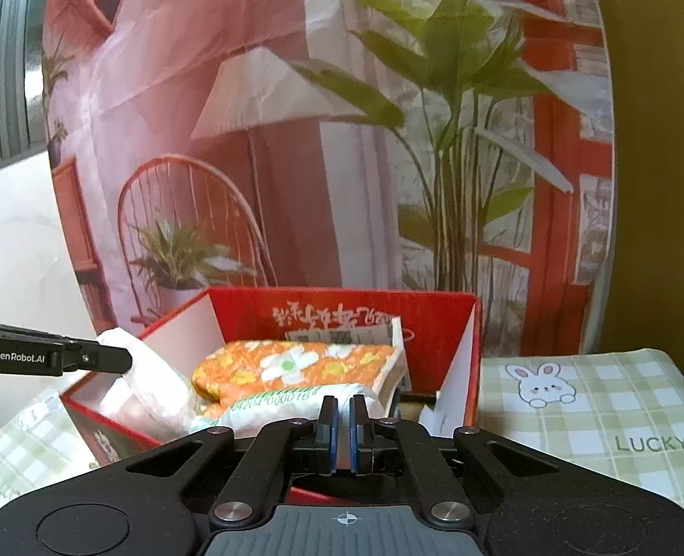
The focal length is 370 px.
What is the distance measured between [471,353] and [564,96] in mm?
353

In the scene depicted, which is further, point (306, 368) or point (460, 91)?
point (460, 91)

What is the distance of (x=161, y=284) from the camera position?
68.2cm

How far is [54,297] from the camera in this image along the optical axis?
908 millimetres

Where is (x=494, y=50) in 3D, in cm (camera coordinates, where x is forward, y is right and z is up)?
(36.4, 18.5, 28.7)

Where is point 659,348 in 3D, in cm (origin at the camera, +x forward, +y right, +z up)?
(40.9, 49.7, -9.2)

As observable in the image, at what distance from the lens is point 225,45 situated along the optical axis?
1.522 ft

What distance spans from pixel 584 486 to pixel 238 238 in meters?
0.578

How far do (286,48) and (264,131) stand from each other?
0.129 metres

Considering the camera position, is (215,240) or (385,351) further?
(215,240)

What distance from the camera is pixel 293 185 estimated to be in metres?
0.520

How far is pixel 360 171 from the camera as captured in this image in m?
0.491

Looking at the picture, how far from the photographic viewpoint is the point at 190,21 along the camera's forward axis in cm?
47.1

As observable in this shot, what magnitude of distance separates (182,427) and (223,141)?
1.460 feet

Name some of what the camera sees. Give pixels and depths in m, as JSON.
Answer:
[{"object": "checked tablecloth", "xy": [607, 416], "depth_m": 0.290}]

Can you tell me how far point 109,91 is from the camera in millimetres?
592

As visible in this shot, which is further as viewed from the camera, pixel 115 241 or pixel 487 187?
pixel 115 241

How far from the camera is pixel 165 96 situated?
53.8cm
